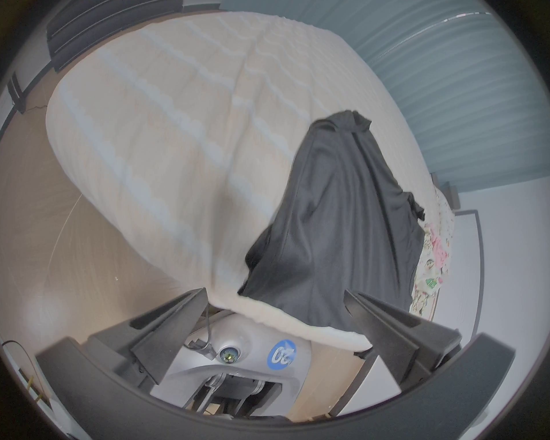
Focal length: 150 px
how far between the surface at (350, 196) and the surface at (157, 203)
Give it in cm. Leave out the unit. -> 24.4
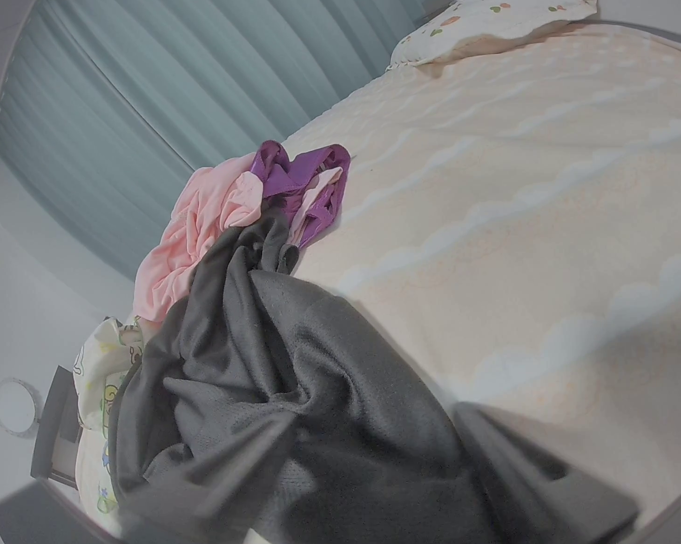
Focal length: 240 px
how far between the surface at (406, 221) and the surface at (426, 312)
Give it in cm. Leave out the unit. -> 6.9
